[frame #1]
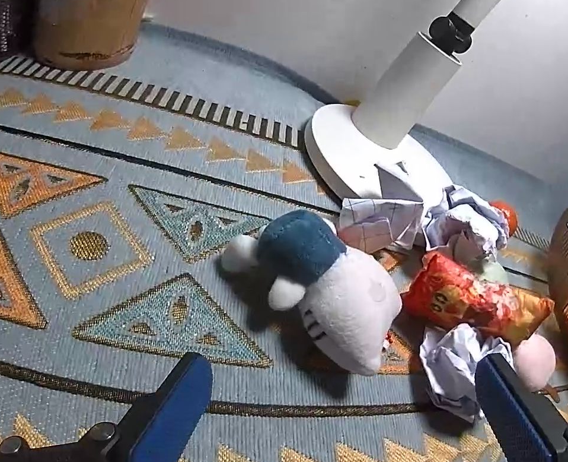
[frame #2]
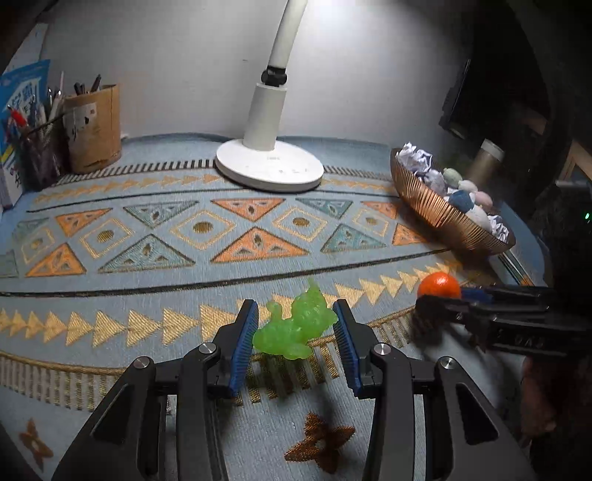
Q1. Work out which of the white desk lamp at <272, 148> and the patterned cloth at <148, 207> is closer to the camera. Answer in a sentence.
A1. The nearer one is the patterned cloth.

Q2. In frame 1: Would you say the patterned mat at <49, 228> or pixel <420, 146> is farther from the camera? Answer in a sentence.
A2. Pixel <420, 146> is more distant.

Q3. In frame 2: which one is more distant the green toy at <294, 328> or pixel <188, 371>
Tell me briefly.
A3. Farther: the green toy at <294, 328>

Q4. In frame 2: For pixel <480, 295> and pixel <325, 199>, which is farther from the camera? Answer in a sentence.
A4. My answer is pixel <325, 199>.

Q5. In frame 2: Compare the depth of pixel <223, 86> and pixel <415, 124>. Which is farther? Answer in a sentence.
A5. Pixel <415, 124> is the more distant one.

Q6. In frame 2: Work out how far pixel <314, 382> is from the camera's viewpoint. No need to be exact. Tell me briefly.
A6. Estimated at 124 millimetres.

